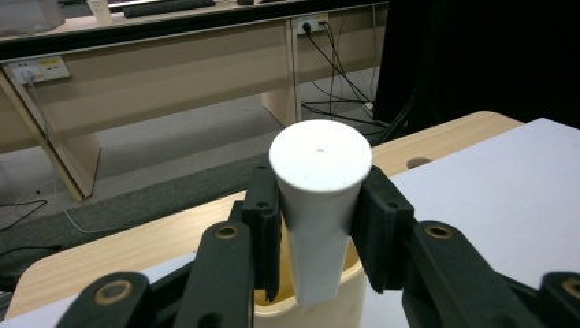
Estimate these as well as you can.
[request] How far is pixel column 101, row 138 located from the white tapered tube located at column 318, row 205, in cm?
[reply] Roughly 236 cm in a straight line.
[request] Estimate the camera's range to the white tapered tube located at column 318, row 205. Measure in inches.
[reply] 3 in from the camera.
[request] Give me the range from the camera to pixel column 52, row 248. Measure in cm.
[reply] I'd say 126 cm.
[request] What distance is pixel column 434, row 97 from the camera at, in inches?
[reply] Somewhere near 53 in.
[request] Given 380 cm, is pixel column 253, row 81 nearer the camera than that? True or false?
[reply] True.
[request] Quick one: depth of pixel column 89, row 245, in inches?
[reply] About 15 in from the camera.
